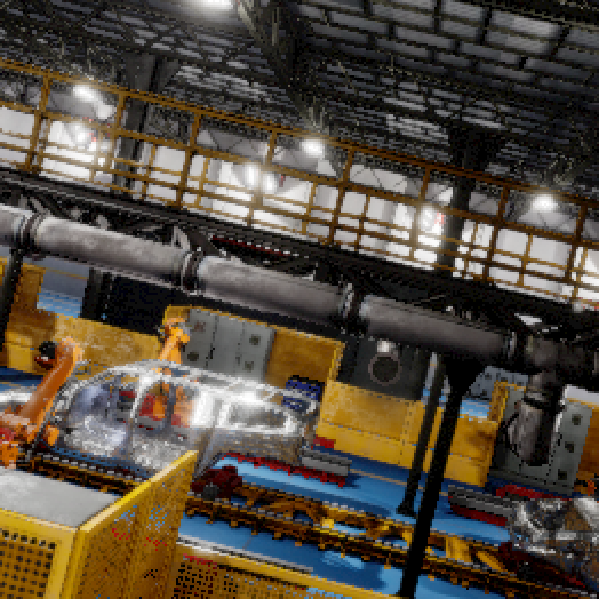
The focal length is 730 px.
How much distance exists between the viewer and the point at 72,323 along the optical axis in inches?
696

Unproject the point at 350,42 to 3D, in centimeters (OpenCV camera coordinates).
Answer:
(126, -592, 1682)

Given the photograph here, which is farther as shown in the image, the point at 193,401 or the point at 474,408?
the point at 474,408

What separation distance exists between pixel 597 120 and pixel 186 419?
11.7 m

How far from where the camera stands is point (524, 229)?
8.87 metres

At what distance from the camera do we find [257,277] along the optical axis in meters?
8.82

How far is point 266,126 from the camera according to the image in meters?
9.36

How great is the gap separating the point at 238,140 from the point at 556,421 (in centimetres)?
2748

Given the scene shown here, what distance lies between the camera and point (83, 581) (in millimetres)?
4381

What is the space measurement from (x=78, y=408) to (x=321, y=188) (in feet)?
73.6

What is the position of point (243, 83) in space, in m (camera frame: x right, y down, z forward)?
(-1.66, -6.97, 23.95)

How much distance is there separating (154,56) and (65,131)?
18.2m

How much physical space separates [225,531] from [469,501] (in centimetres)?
514

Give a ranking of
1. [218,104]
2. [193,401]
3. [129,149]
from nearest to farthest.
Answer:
[193,401]
[129,149]
[218,104]

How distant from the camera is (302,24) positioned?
16.6 metres

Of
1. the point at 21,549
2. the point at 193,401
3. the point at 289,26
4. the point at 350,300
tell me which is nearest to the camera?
the point at 21,549

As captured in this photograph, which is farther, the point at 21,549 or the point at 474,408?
the point at 474,408

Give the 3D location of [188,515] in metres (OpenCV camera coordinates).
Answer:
(-1.52, 3.08, 10.71)

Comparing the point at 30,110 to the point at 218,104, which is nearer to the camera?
the point at 30,110

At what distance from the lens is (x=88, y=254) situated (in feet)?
29.9

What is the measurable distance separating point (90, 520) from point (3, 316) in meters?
10.8

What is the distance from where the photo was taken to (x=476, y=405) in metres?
30.0

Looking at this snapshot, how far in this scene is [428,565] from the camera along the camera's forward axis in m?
10.5
